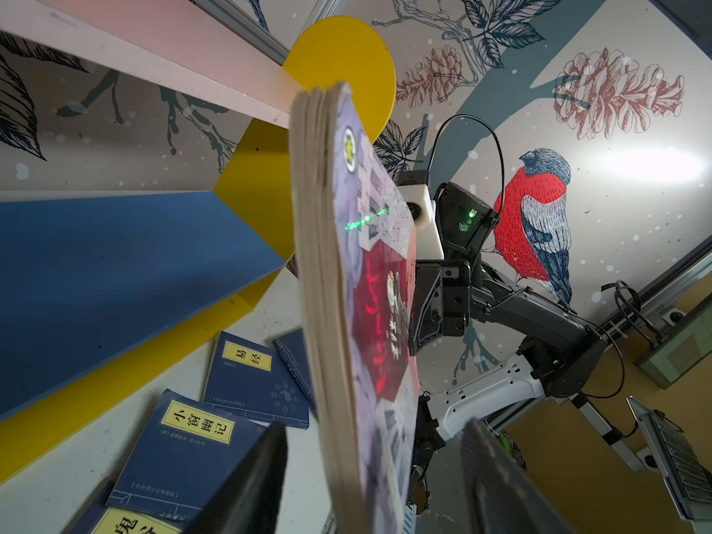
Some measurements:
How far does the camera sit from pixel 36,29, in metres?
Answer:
0.102 metres
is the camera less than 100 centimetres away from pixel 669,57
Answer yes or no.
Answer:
Yes
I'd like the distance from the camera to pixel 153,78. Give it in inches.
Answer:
5.7 inches
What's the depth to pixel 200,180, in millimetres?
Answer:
868 millimetres
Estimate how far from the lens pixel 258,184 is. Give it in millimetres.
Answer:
589 millimetres
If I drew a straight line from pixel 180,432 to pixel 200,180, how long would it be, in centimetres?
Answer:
66.0 centimetres
